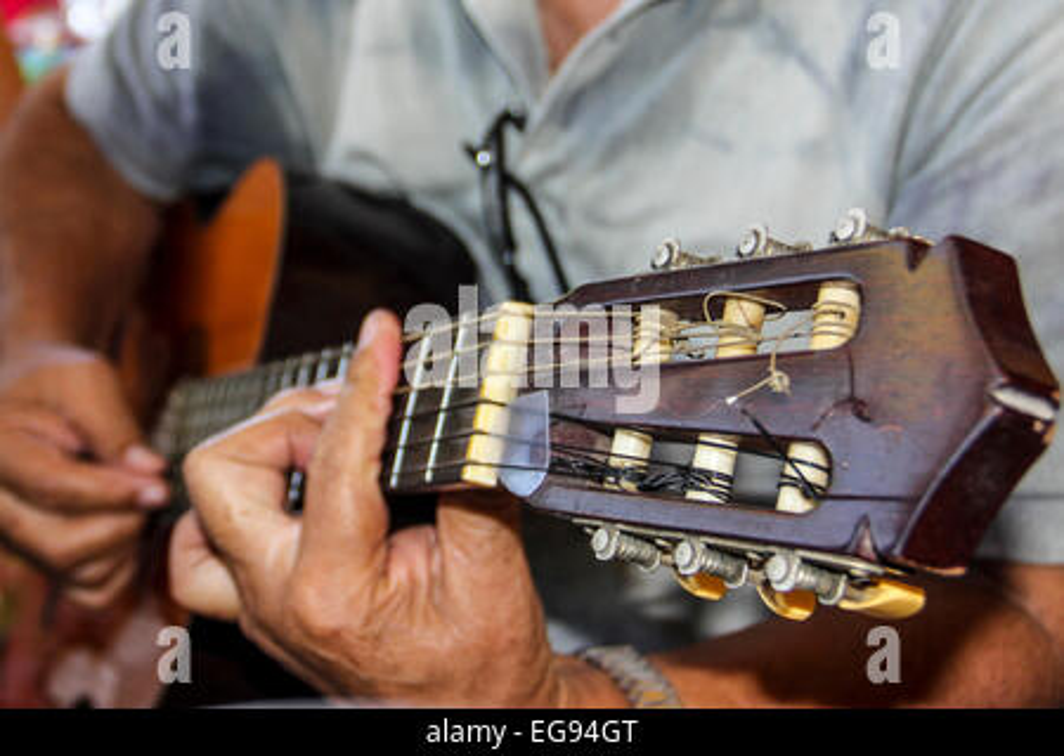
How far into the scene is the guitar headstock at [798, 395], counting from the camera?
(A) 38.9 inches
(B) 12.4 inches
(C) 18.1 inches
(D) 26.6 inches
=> C
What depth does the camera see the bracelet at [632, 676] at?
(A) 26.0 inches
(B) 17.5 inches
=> A
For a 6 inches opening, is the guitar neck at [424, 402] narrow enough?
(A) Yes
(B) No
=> A
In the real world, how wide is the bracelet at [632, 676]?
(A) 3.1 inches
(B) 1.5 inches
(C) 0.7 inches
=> C
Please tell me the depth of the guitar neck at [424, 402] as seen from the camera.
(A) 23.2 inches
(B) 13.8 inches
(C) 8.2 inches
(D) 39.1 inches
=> A
